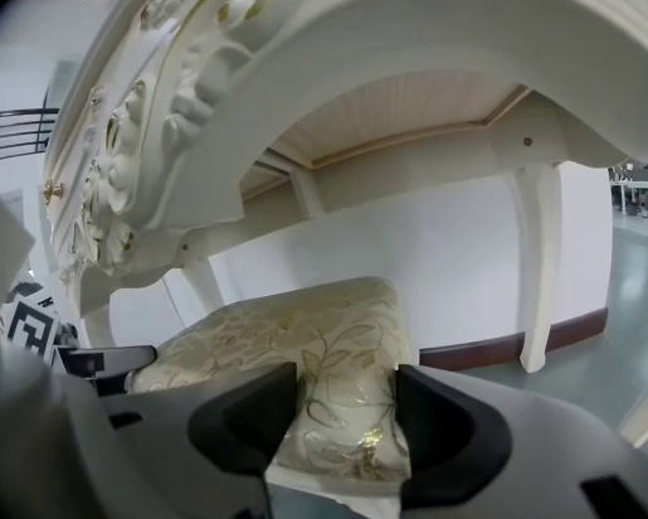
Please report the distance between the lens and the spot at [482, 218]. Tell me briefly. The camera is separated from the spot at [482, 218] by 350 mm.
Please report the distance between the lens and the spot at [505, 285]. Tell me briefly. The camera is separated from the spot at [505, 285] by 375 mm.
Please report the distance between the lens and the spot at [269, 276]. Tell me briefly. The camera is separated from the spot at [269, 276] by 611 mm.
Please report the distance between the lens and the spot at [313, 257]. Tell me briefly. The camera is separated from the spot at [313, 257] by 536 mm.
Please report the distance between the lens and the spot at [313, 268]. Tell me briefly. The camera is separated from the spot at [313, 268] by 548 mm.
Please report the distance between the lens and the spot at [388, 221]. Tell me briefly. The camera is separated from the spot at [388, 221] by 437 mm.
